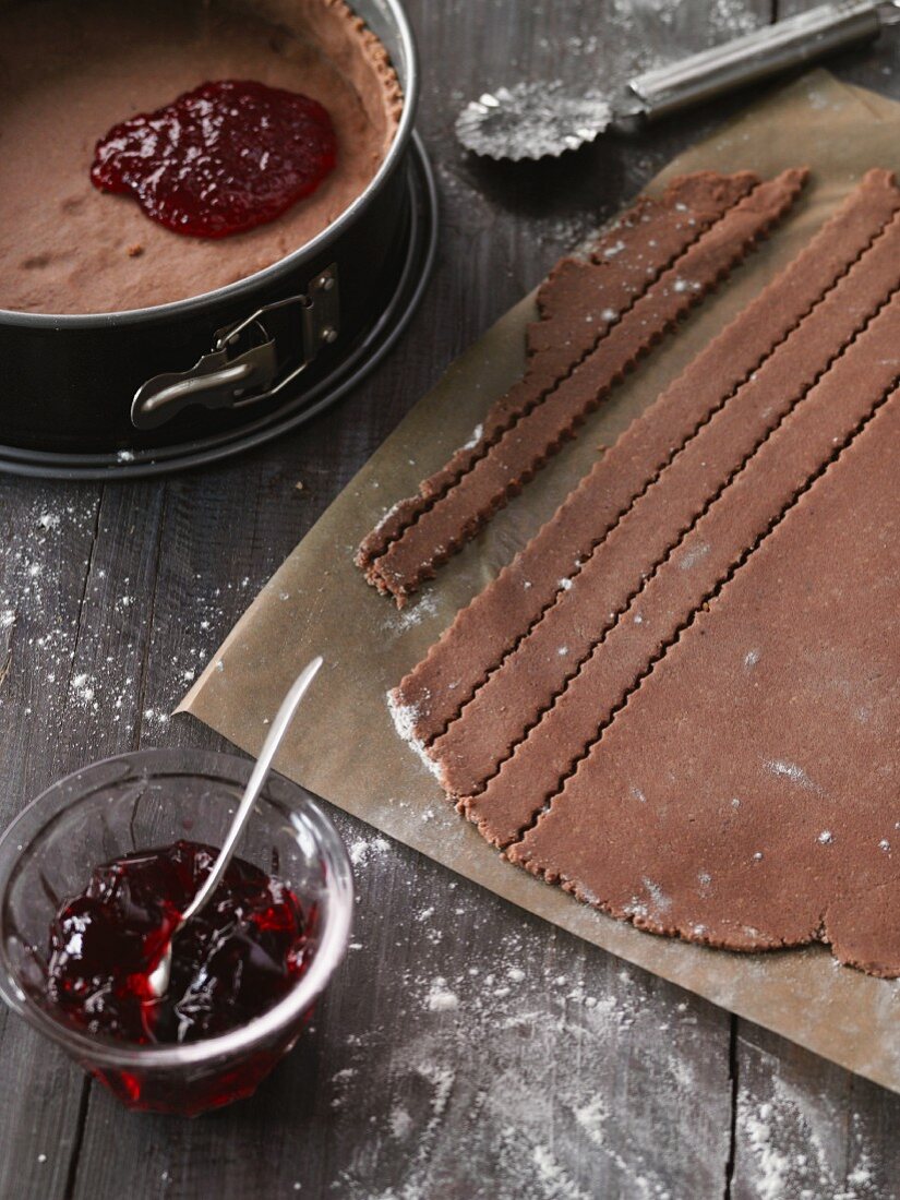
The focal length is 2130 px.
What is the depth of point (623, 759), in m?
0.664
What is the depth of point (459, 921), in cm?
64.7
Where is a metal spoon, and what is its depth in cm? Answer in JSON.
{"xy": [239, 819], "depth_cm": 59.4}
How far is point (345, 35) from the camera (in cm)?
77.9
